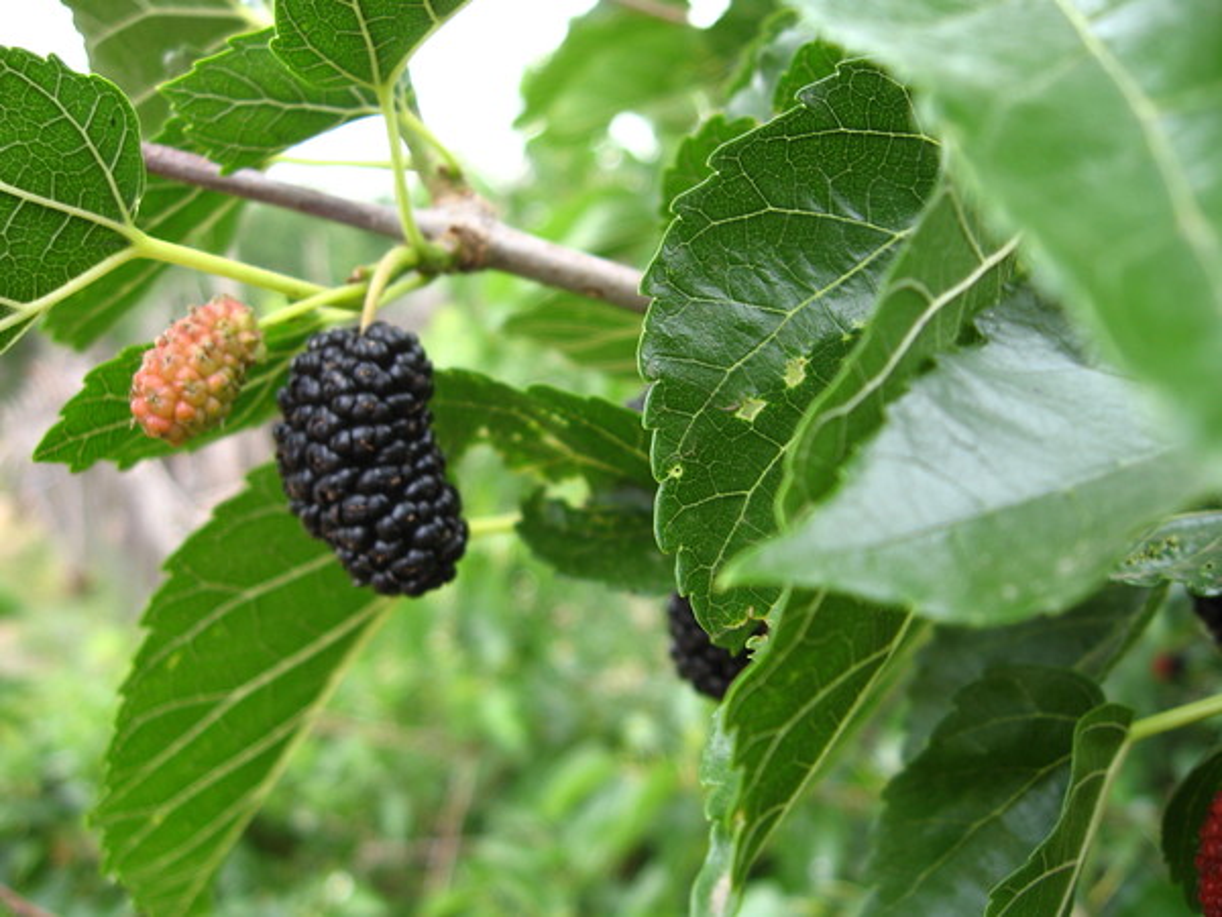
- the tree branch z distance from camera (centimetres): 16.6
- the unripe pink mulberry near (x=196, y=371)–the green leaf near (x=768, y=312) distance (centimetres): 5.1
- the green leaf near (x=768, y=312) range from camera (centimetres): 13.0
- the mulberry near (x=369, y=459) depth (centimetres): 14.6
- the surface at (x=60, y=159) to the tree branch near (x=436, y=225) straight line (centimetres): 3.9
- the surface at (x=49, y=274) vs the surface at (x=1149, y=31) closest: surface at (x=1149, y=31)
